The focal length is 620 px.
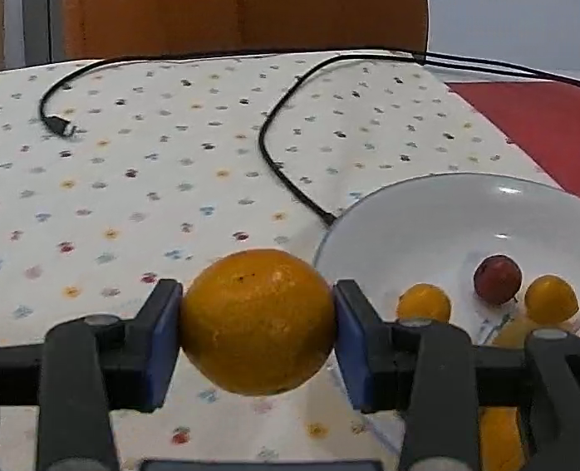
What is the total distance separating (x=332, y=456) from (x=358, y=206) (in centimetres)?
11.3

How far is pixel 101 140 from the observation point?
358 millimetres

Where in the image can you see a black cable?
(262,139)

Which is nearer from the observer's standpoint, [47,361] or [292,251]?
[47,361]

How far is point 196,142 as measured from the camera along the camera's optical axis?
1.218 ft

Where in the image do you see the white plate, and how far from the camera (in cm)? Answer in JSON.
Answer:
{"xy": [424, 213], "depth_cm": 29.7}

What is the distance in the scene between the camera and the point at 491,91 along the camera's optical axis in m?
0.50

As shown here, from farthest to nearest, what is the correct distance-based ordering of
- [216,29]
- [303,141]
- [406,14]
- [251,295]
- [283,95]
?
[406,14], [216,29], [283,95], [303,141], [251,295]

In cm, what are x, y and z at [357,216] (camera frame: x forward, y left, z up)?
(27.5, -3.0, 0.8)

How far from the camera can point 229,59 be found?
46.8cm

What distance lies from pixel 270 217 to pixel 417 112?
17.9 cm

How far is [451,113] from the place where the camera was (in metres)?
0.45

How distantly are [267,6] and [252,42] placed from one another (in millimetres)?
44

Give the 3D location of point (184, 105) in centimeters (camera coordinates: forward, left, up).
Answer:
(40.6, 7.1, 8.7)

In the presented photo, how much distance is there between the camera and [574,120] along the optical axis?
0.47 m

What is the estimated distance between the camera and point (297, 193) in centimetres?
33.4

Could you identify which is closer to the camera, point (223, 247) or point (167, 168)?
point (223, 247)

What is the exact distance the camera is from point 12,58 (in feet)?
4.78

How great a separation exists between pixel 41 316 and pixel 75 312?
0.01m
